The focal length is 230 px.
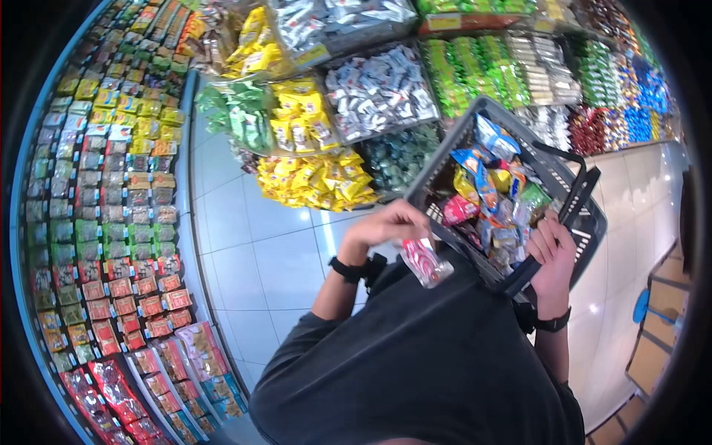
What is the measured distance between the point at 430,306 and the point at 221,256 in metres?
2.042

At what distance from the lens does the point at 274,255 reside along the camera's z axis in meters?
1.732

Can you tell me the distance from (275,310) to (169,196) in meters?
1.493

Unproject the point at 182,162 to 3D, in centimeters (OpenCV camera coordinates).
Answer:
(-178.3, -64.8, 191.0)

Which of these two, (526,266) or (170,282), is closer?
(526,266)

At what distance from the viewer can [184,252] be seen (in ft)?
6.079

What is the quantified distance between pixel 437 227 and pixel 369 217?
185 millimetres

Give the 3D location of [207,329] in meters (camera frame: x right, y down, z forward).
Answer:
(-1.377, 1.039, 1.730)

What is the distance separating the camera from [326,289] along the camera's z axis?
0.418 meters

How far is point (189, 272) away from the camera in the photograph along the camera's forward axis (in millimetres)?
1847

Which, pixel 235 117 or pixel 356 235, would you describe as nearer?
pixel 356 235

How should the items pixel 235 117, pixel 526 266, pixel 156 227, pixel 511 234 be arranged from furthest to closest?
pixel 156 227, pixel 235 117, pixel 511 234, pixel 526 266

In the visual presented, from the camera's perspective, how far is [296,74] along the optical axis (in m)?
0.551

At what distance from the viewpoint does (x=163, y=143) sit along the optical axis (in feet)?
5.325

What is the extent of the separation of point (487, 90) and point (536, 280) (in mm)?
506

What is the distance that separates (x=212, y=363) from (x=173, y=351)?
45.8 centimetres

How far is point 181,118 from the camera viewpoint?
1839mm

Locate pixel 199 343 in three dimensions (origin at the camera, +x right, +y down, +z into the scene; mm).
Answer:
(-1389, 1124, 1565)

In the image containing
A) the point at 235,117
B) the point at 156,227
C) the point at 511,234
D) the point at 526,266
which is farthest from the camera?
the point at 156,227

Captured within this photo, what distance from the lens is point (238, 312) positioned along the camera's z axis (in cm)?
182.2

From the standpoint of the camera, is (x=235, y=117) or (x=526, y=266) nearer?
(x=526, y=266)

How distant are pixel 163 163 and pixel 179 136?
38.6cm

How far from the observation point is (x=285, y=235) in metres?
1.681
